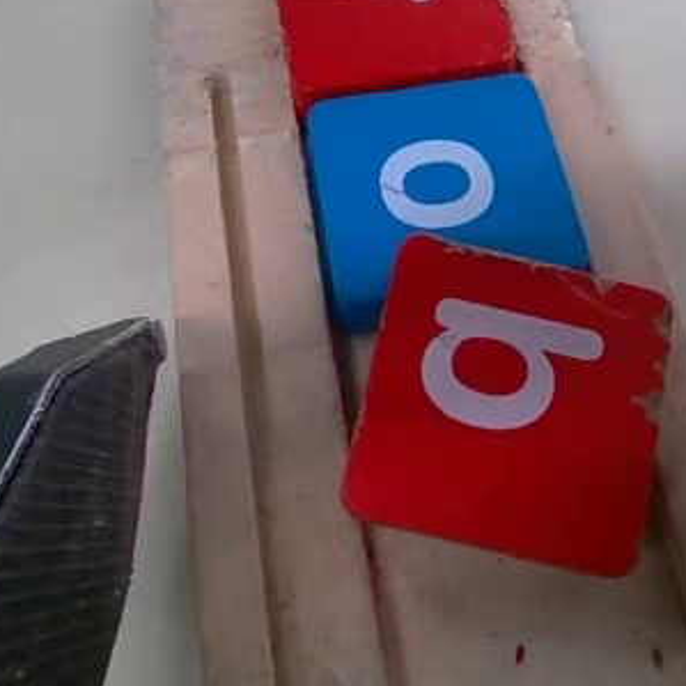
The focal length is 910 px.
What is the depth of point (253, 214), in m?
0.120
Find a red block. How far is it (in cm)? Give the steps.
Position in the image: (503, 437)
Edges: (369, 371), (655, 439)
Apparent size = √((655 - 369)² + (439 - 371)²) = 294 px
Real size ≈ 3.0 cm
Depth = focal length × real size / apparent size = 910 × 3.0 / 294 = 9.3 cm
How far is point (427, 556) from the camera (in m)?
0.098
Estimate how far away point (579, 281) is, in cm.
10.2
